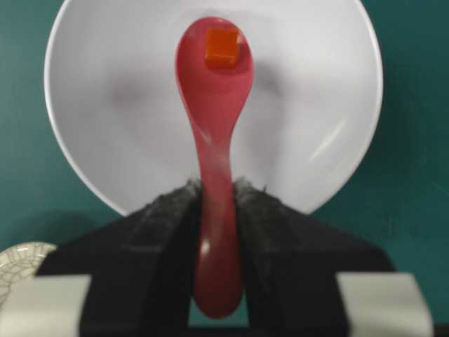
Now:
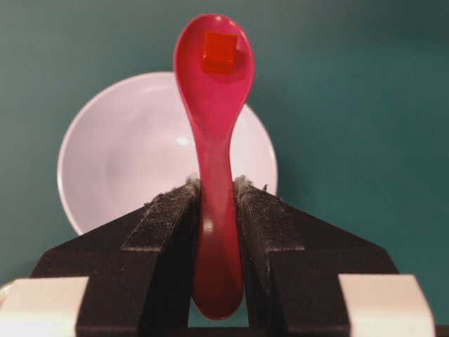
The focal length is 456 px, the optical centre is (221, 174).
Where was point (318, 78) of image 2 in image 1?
out of view
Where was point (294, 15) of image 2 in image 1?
out of view
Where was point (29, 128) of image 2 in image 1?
[15, 31]
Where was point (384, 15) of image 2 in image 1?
out of view
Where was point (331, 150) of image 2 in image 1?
[446, 28]
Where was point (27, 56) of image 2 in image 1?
out of view
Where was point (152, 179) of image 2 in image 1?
hidden
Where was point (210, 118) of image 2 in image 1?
moved
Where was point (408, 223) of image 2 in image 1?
out of view
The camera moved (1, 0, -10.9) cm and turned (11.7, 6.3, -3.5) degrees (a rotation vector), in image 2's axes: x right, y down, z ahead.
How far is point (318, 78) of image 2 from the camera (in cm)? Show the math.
Match in image 1: out of view, so can't triangulate
Depth ≈ 44.6 cm
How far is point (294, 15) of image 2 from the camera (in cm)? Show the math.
Match in image 1: out of view, so can't triangulate
Depth ≈ 46.9 cm
